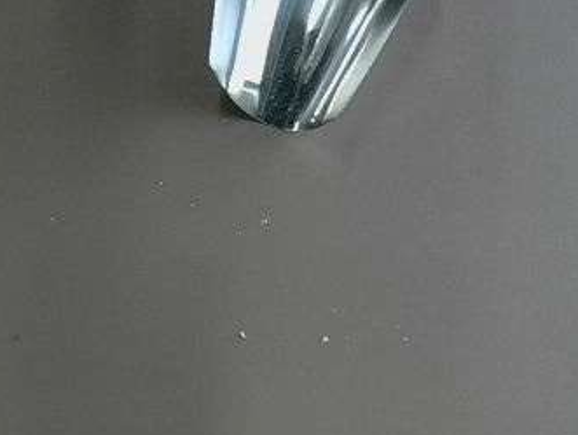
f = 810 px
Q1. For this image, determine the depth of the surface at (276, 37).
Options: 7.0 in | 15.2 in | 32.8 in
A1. 15.2 in

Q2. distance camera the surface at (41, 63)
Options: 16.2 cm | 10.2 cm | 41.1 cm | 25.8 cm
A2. 41.1 cm

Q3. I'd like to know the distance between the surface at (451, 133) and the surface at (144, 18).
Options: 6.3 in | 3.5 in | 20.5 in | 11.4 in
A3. 6.3 in

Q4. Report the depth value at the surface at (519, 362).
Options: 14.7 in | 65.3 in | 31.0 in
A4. 14.7 in

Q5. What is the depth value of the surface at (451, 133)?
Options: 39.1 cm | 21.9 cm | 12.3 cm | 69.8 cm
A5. 39.1 cm

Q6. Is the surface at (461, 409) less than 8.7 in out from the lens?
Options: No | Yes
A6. No

